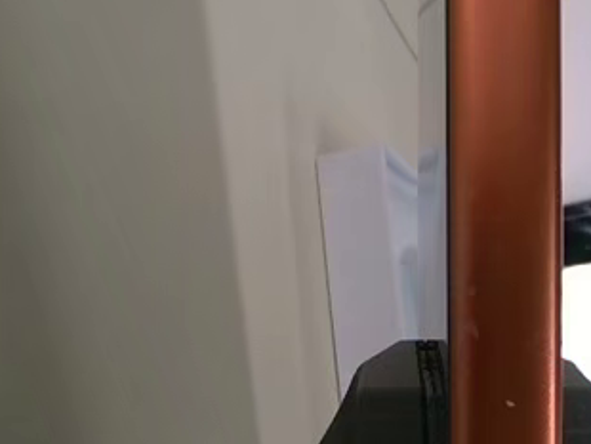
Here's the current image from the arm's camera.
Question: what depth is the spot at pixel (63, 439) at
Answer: It's roughly 4.3 inches from the lens.

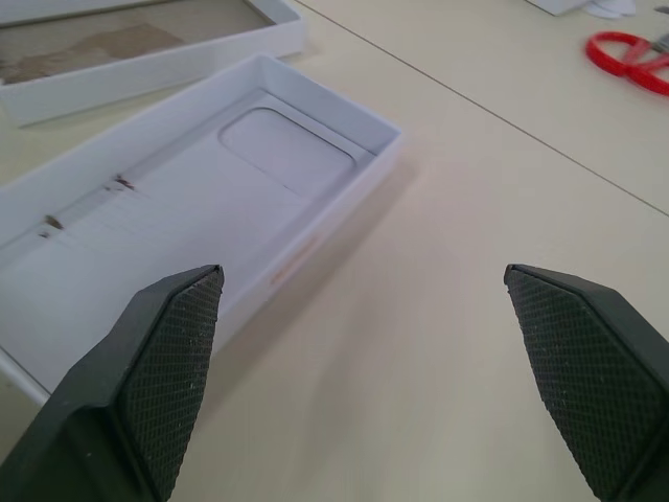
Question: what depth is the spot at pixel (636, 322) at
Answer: It's roughly 2.7 inches from the lens.

